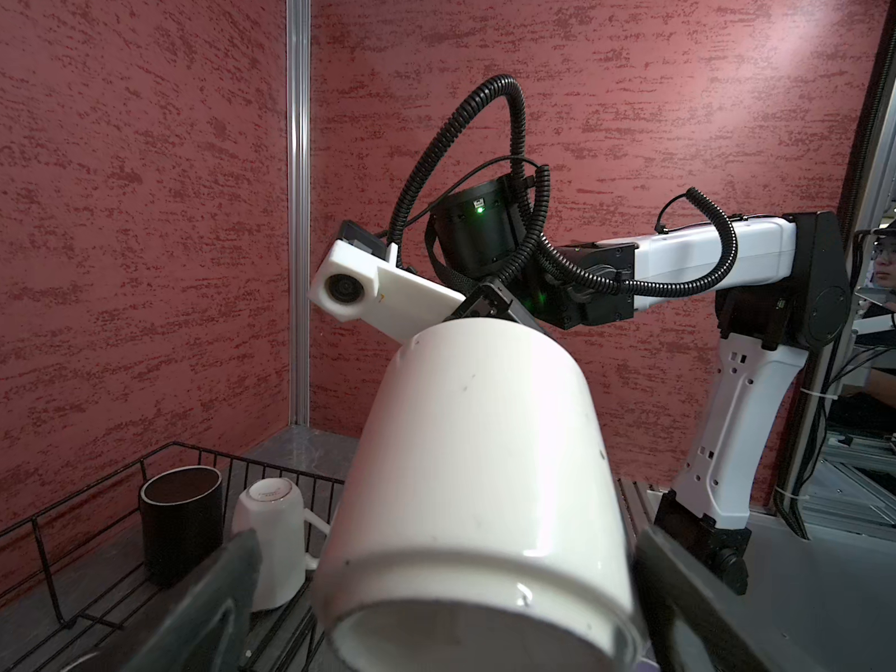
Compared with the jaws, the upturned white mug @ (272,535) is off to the left.
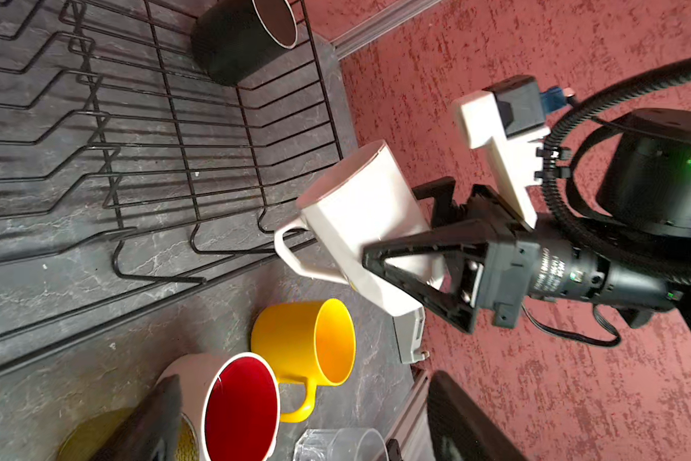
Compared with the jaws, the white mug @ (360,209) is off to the right.
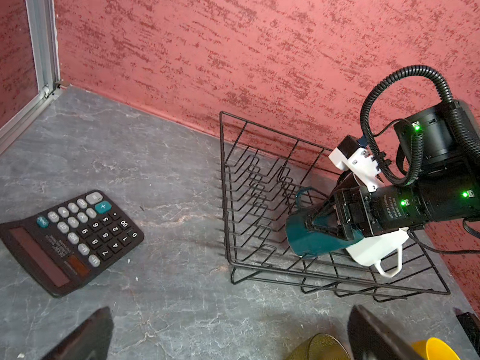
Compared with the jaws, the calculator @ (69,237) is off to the left.
